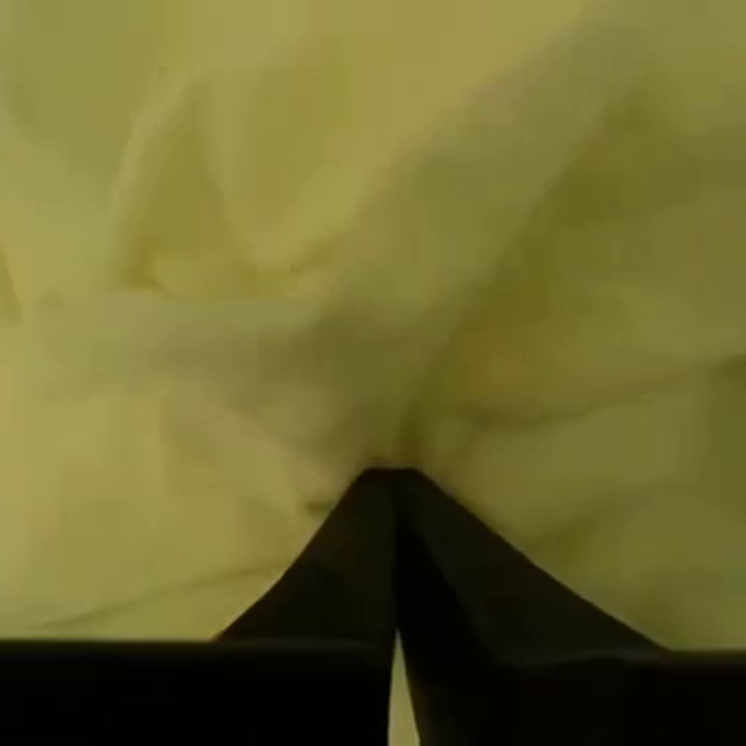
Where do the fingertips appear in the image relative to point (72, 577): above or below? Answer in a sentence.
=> The fingertips appear above point (72, 577) in the image.
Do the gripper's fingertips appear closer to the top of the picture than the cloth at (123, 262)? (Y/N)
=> N.
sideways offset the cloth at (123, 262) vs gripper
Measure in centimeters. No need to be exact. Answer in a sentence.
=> The horizontal offset in the image from the tool tip to the cloth at (123, 262) is 5 centimetres left.
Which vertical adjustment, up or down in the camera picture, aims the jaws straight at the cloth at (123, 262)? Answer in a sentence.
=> As shown by the wrist cam, the gripper reaches the cloth at (123, 262) in aim by moving up.
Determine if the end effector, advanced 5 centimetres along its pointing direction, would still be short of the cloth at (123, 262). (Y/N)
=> N
